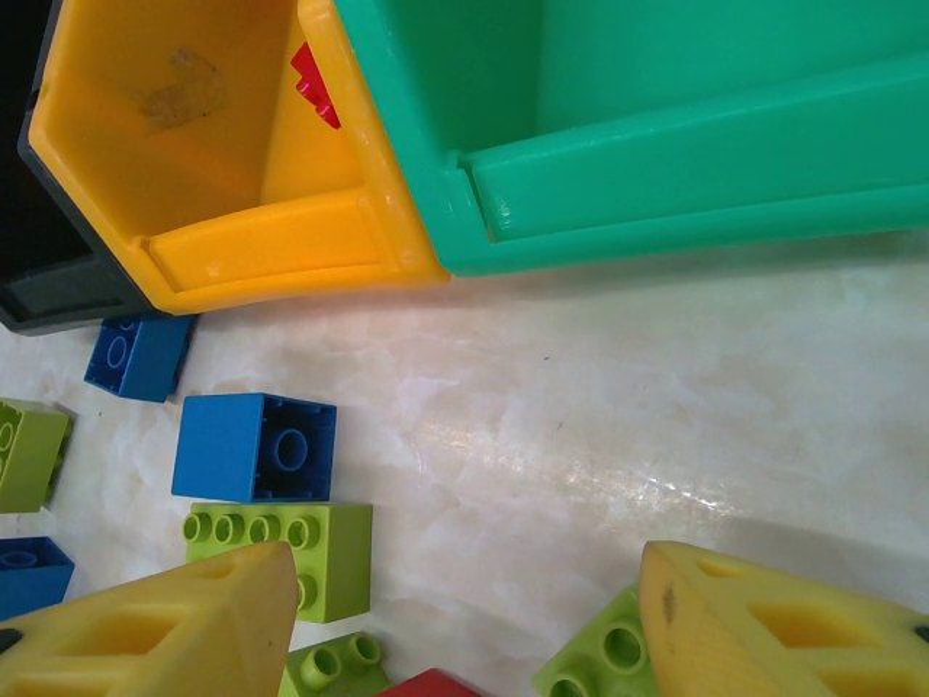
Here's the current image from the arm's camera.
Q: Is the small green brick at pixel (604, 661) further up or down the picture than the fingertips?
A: Down.
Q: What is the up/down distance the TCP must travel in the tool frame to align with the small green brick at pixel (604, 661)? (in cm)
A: 3.1 cm down.
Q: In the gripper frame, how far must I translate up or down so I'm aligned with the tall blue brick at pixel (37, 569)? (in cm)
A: 11.7 cm down.
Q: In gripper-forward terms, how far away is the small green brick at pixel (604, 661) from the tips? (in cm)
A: 0.6 cm.
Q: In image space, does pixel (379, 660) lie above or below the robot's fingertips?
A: Below.
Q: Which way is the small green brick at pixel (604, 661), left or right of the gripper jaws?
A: Right.
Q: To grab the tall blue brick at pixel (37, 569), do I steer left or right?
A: Left.
